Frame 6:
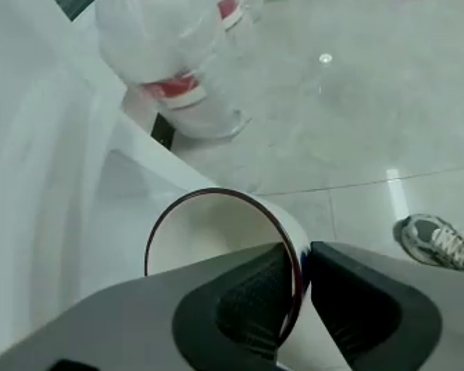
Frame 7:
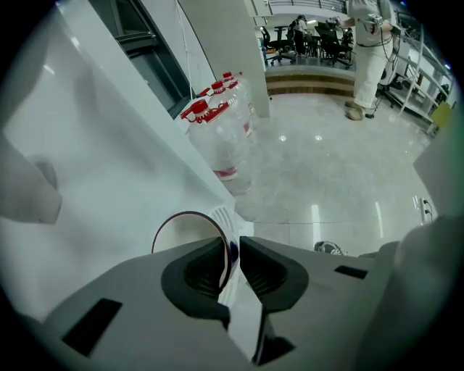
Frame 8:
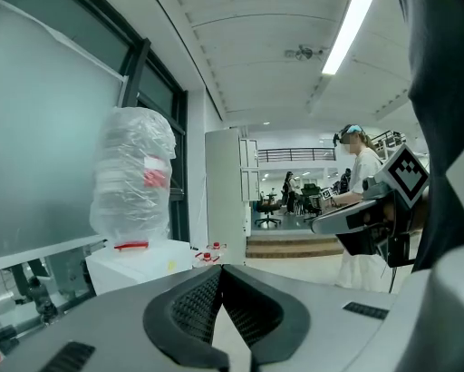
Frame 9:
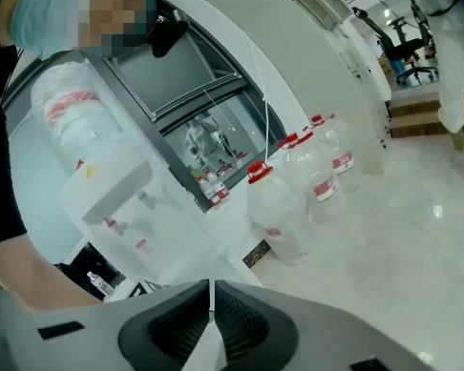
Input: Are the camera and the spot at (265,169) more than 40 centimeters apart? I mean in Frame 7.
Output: yes
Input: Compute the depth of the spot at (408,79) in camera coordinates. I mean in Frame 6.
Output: about 46.0 centimeters
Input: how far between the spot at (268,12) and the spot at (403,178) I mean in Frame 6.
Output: about 103.3 centimeters
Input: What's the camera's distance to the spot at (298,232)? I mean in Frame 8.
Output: about 296.0 centimeters
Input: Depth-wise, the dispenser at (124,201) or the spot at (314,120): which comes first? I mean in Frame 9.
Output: the dispenser at (124,201)
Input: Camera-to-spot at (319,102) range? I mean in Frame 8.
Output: about 261.2 centimeters
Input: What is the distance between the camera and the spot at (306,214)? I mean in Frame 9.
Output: about 64.6 centimeters
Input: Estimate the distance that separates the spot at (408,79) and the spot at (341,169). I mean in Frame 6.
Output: about 42.6 centimeters
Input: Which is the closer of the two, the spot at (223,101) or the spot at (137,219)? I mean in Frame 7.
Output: the spot at (137,219)
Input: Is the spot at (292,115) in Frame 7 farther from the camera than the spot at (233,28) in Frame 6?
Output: yes
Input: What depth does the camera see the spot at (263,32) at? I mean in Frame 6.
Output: about 79.0 centimeters
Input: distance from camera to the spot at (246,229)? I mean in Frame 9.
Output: about 82.1 centimeters
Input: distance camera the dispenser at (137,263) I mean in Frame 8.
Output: about 31.2 centimeters
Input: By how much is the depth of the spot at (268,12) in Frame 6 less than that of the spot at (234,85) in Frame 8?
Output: 153.6 centimeters
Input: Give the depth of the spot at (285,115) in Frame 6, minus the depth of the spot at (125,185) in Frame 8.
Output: 26.3 centimeters
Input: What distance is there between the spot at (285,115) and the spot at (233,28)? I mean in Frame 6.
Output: about 38.0 centimeters
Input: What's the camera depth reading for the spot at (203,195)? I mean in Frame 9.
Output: about 100.0 centimeters
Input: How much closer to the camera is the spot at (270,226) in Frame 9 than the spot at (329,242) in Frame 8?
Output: 176.3 centimeters
